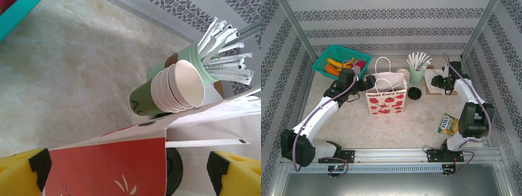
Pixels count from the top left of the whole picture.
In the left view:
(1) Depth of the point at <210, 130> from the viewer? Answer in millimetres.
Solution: 230 millimetres from the camera.
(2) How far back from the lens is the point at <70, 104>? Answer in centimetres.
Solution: It's about 30.8 centimetres away.
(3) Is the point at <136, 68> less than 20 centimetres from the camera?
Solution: No
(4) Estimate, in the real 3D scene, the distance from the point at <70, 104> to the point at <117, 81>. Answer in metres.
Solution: Estimated: 0.127 metres.
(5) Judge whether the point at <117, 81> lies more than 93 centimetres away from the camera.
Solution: No
